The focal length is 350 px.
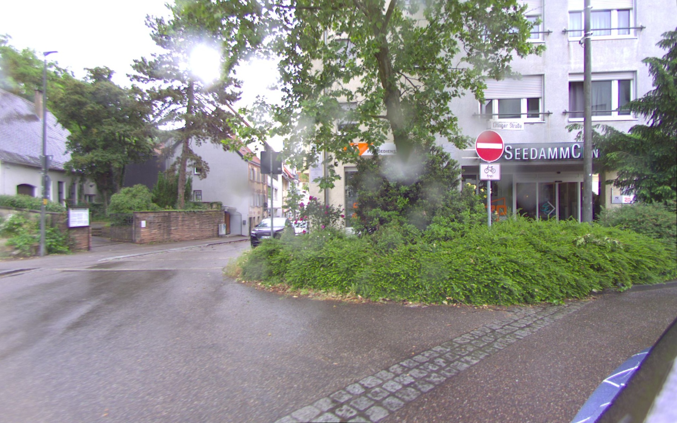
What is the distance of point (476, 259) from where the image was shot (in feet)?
19.1

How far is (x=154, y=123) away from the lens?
24.9m

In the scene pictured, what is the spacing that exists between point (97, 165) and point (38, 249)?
13.4 m

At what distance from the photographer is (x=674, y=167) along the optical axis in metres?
8.06

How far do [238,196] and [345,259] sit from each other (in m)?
28.2

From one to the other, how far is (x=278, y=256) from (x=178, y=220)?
1934 centimetres

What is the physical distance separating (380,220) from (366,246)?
988 millimetres

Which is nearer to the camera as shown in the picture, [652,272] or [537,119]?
[652,272]

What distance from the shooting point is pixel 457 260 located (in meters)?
5.82

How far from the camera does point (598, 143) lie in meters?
9.66

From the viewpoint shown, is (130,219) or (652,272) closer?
(652,272)

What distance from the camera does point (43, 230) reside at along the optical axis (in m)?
13.9

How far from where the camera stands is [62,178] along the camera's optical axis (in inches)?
1102

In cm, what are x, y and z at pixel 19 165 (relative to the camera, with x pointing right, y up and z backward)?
(-2140, 272, -2384)

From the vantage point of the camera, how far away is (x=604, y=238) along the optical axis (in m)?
6.37

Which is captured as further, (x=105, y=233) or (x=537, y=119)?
(x=105, y=233)

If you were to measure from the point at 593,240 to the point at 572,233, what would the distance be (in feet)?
1.13

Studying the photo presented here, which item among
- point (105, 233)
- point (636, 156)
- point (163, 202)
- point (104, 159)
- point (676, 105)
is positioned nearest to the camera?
point (676, 105)

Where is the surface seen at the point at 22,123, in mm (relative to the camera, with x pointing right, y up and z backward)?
(-24313, 6314, -27334)

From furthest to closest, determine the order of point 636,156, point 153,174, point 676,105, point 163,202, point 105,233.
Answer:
point 153,174 > point 163,202 > point 105,233 > point 636,156 > point 676,105

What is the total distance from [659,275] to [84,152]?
32.5 metres

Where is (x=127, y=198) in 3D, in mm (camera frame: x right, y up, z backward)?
(-12557, 520, -21322)

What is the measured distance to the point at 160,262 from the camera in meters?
11.9
